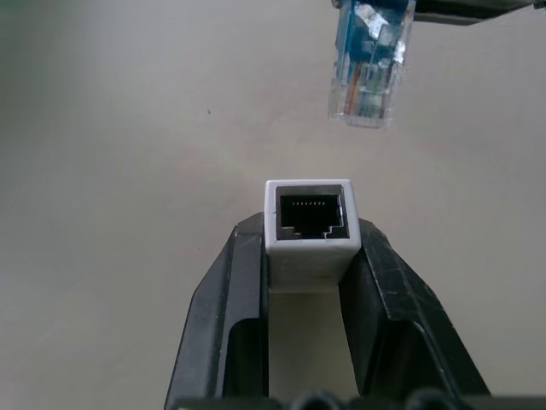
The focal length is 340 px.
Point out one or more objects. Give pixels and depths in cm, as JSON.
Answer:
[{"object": "white coupler", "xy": [309, 229], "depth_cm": 7.9}]

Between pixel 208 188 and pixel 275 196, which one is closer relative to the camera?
pixel 275 196

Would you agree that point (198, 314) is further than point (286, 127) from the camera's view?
No

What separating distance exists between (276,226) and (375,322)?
2.8 cm

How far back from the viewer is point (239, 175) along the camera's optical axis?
12.1 cm

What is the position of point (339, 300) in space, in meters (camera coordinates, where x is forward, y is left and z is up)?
(0.087, -0.017, -0.024)

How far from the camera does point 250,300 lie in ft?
0.207

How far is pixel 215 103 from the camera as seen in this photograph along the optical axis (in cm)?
13.4

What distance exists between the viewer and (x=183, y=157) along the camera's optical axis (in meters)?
0.122

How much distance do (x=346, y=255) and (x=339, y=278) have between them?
1.2cm

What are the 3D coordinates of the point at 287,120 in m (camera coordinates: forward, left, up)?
(0.133, -0.006, 0.034)

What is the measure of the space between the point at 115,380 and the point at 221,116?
0.095m

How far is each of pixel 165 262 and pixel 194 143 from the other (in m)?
0.046

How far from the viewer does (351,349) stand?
77mm

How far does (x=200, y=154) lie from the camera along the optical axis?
0.123 meters

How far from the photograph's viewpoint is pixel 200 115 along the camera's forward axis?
0.430ft

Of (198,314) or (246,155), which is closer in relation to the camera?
(198,314)

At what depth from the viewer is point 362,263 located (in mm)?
73
